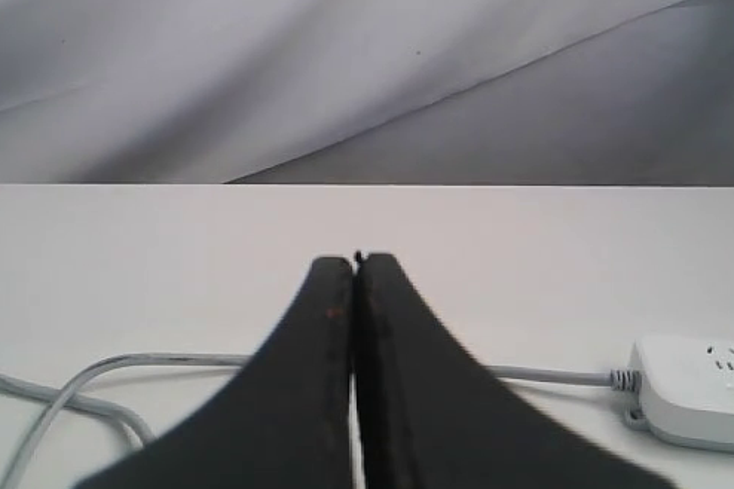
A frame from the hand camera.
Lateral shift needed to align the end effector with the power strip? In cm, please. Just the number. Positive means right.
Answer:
20.6
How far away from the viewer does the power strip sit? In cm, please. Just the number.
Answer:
39.8
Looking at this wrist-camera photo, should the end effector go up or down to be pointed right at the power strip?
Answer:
down
